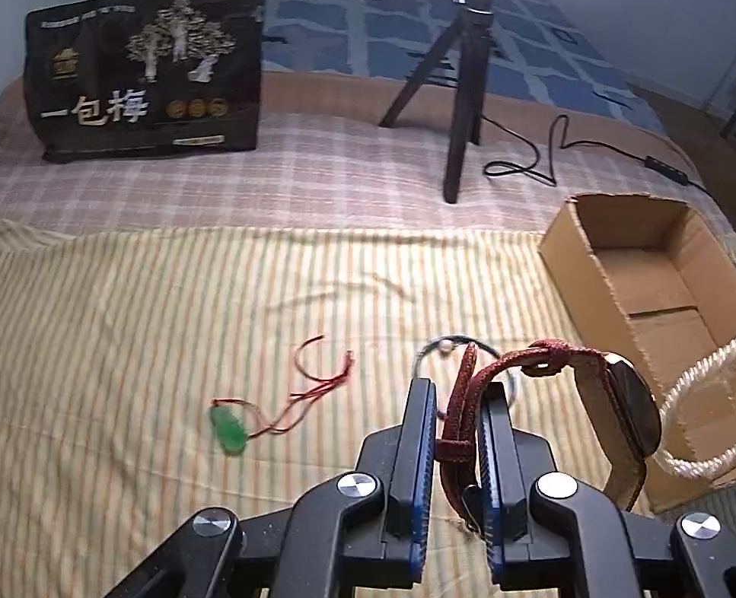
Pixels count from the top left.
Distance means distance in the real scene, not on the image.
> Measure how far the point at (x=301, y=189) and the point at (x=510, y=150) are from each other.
Estimated: 24.6cm.
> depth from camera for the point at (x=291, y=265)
About 34.7cm from the camera.
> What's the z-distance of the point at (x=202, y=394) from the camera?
It's roughly 27.8cm from the lens.
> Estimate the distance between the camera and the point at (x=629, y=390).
Close to 10.3cm.
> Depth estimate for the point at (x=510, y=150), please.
Estimated at 49.1cm.
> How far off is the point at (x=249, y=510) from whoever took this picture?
Estimated at 24.2cm.
